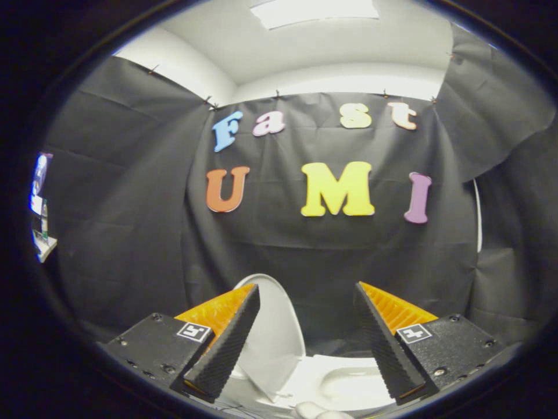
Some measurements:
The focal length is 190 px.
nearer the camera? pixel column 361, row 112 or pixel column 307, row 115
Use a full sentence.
Comparing pixel column 361, row 112 and pixel column 307, row 115, the smaller distance from the camera belongs to pixel column 361, row 112.
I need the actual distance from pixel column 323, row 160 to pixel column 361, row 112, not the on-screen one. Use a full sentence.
The distance of pixel column 323, row 160 from pixel column 361, row 112 is about 0.498 m.
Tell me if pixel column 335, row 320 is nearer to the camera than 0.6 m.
No
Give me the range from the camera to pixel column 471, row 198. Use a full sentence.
The camera's distance to pixel column 471, row 198 comes out to 0.612 m.
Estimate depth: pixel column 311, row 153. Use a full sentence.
Relative to the camera, pixel column 311, row 153 sits at a depth of 1.079 m.
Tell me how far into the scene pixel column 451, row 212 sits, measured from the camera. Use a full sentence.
The camera's distance to pixel column 451, row 212 comes out to 0.688 m.
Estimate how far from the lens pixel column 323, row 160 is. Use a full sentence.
The scene depth at pixel column 323, row 160 is 1.044 m.
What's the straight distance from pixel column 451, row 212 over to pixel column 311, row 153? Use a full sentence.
The vector from pixel column 451, row 212 to pixel column 311, row 153 has a length of 0.922 m.
